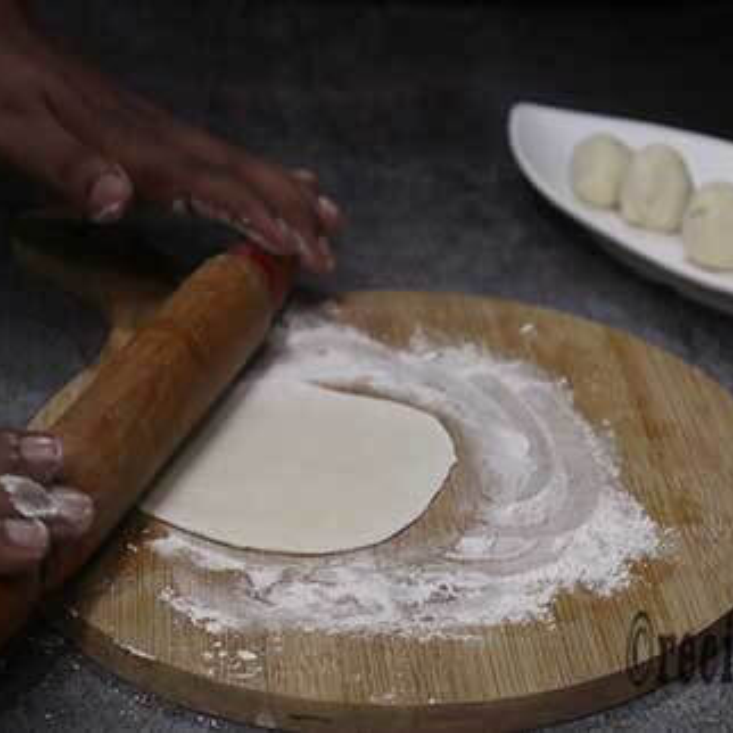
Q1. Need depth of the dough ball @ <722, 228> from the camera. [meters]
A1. Looks like 1.046 meters.

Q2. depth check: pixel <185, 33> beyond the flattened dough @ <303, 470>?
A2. Yes.

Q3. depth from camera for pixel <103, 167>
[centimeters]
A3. Roughly 98.0 centimeters.

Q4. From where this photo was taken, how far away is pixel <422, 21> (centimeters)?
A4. Pixel <422, 21> sits about 136.1 centimeters away.

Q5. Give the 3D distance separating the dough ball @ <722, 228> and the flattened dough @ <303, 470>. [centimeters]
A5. I get 24.4 centimeters.

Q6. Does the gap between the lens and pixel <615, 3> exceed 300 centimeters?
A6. No.

